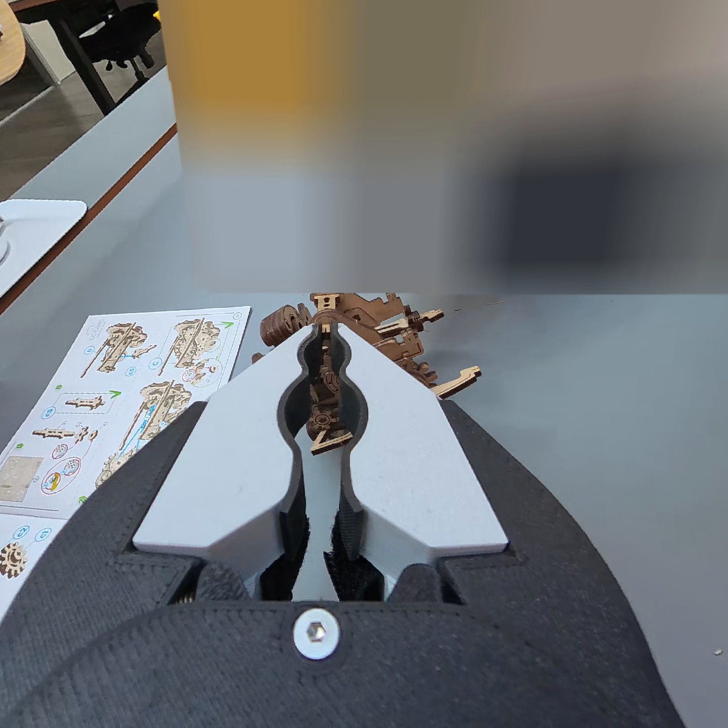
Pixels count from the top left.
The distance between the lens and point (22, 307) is 0.32 metres.
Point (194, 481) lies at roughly 0.07 metres from the camera.
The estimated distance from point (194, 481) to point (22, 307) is 0.37 metres.
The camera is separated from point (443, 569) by 0.06 metres.
